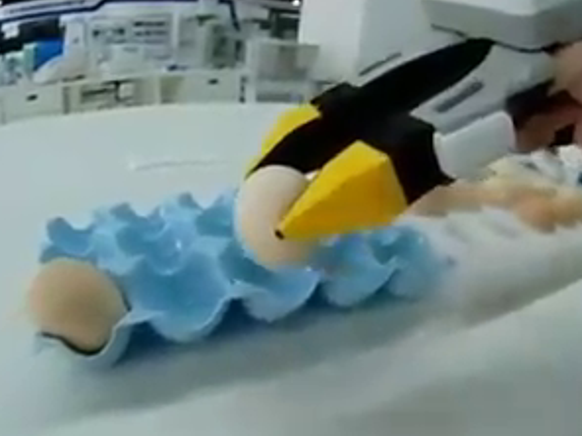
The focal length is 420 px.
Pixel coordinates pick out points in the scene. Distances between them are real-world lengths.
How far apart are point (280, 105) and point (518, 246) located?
35.28 inches

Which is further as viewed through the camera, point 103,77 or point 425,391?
point 103,77

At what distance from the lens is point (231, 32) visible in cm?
323.4

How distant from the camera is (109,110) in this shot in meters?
0.927

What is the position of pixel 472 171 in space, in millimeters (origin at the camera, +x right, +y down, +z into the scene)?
(69, -20, 148)

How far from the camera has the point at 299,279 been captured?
0.208 meters

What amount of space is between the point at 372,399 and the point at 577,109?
18.2 cm

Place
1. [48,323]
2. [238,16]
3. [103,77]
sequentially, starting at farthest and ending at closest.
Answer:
[238,16] > [103,77] > [48,323]

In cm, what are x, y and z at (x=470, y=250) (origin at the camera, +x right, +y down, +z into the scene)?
(11.8, 1.9, 25.6)

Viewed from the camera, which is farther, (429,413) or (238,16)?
(238,16)

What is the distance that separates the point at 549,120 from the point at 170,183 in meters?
0.352

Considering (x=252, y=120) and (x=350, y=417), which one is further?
(x=252, y=120)

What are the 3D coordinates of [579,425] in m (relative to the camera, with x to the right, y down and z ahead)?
(0.143, 0.096, 0.149)

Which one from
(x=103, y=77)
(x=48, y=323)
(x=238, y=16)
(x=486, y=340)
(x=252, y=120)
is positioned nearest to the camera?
(x=48, y=323)

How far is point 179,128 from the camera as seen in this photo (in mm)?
716

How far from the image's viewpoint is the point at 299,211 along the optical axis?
147 mm

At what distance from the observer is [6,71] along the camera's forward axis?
4271 millimetres

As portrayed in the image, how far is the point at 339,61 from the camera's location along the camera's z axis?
322.0 centimetres

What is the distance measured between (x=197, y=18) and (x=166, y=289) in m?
5.941

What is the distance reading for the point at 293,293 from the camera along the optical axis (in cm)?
19.6

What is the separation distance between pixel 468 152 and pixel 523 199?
0.246m

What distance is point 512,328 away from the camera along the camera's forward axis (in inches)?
8.82

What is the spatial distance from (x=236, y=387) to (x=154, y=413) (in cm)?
3.8
